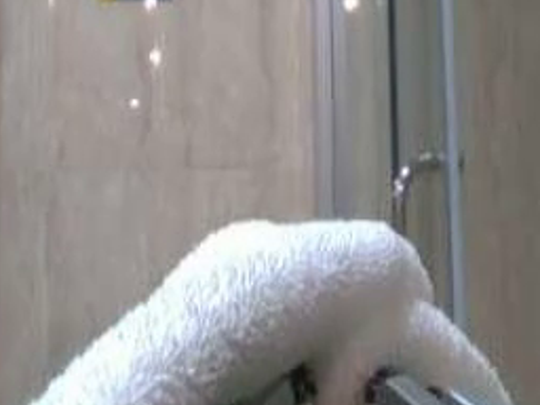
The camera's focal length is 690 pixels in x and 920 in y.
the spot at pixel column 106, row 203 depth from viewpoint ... 102.9 centimetres
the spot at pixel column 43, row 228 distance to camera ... 102.5 centimetres
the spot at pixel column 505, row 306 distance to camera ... 103.7 centimetres
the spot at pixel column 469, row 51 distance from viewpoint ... 105.1 centimetres
